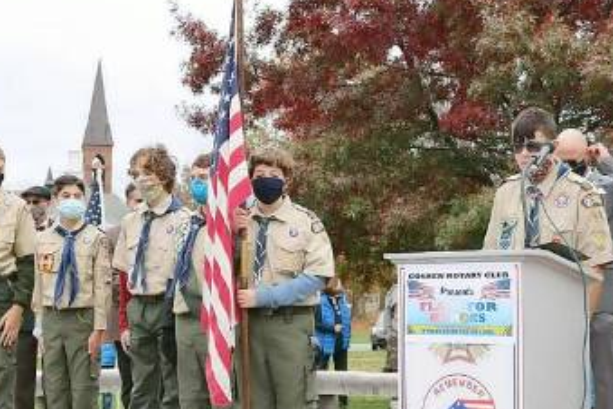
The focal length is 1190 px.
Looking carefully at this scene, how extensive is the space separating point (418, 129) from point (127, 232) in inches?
299

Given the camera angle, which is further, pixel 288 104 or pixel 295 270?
pixel 288 104

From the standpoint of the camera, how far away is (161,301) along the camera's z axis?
7.74 meters

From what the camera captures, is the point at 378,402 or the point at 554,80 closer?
the point at 554,80

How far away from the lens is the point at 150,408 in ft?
26.5

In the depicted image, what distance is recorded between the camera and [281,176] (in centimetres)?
678

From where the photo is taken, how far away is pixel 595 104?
14438mm

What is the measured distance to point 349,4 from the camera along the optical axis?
1418 centimetres

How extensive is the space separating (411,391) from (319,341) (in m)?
8.92

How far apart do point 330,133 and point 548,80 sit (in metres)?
2.81

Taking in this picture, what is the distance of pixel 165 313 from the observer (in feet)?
25.4

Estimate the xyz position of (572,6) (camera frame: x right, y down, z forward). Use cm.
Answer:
(332, -247, 1481)

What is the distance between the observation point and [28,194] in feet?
36.2

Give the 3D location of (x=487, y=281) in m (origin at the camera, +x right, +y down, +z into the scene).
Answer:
(0.80, 0.34, 5.23)

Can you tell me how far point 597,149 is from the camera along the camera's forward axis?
7.86 meters

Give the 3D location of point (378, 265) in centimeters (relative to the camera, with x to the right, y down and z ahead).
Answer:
(103, 86, 1685)

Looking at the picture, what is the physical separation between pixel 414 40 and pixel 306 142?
1.96 metres

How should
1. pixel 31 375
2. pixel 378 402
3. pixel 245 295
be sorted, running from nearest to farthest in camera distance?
1. pixel 245 295
2. pixel 31 375
3. pixel 378 402

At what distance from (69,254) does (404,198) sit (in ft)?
23.0

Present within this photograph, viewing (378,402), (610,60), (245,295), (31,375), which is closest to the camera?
(245,295)

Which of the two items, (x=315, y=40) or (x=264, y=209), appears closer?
(x=264, y=209)

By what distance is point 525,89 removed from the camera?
1391 centimetres

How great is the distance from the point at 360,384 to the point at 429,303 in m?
6.73
